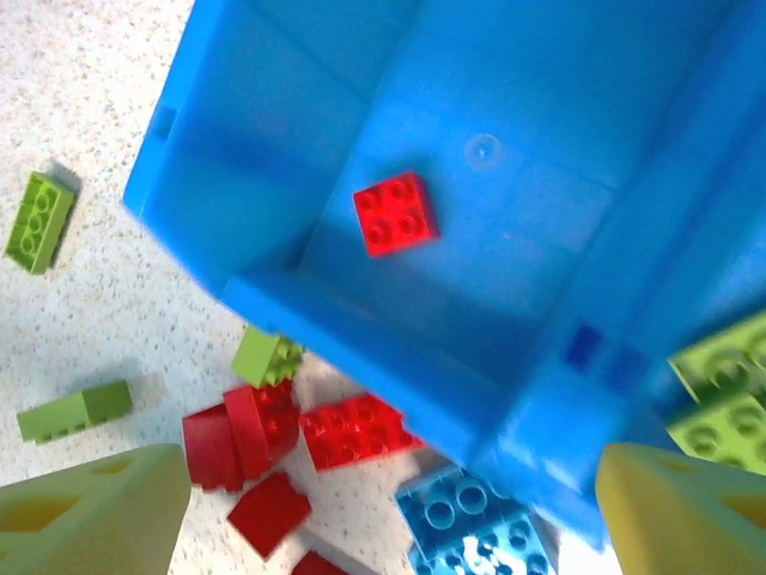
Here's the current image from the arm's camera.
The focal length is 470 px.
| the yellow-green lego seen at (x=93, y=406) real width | 2.1 cm |
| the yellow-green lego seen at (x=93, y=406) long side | 7.0 cm |
